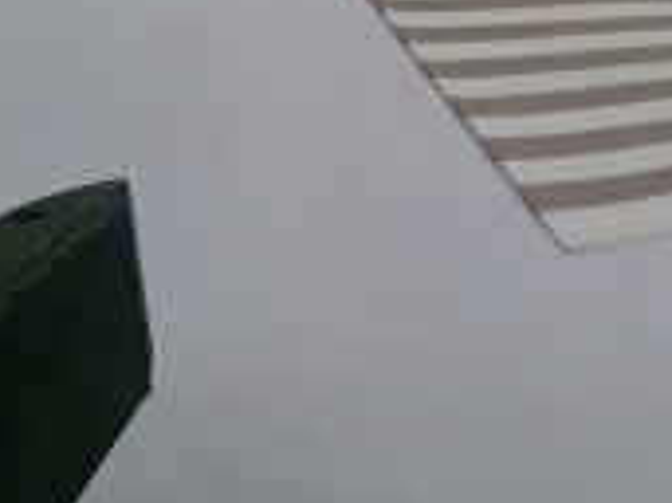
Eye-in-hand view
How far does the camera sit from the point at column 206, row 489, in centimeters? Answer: 15.9cm
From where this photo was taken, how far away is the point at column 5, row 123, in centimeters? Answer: 23.6cm
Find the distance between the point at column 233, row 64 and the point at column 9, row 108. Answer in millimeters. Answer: 64mm
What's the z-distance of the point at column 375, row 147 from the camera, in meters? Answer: 0.239m
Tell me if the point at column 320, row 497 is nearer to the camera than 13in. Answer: Yes
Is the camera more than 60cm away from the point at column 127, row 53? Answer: No
